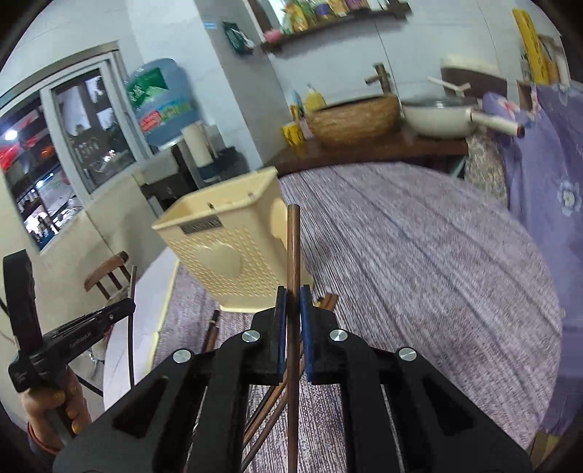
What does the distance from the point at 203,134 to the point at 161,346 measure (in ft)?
2.347

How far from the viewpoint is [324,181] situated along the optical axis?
0.543m

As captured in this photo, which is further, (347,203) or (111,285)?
(111,285)

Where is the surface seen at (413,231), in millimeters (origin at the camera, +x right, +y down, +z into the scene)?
(178, -5, 294)

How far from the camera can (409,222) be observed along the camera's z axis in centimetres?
31.4

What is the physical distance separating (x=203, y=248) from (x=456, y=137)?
72.6 centimetres

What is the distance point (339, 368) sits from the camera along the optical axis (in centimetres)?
6.8

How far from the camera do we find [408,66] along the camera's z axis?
700mm

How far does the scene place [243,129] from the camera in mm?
852

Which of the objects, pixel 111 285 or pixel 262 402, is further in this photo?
pixel 111 285

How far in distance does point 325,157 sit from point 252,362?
0.730 meters

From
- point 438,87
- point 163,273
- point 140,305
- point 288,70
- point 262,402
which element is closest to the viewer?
point 262,402

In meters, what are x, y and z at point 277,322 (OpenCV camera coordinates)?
(-0.006, 0.037, 0.089)

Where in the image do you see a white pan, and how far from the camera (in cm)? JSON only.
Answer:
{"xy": [441, 118], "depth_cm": 47.3}

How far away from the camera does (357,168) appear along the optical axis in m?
0.537

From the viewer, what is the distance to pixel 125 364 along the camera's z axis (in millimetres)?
249

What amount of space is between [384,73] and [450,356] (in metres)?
1.024

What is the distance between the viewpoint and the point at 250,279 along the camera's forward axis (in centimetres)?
23.7
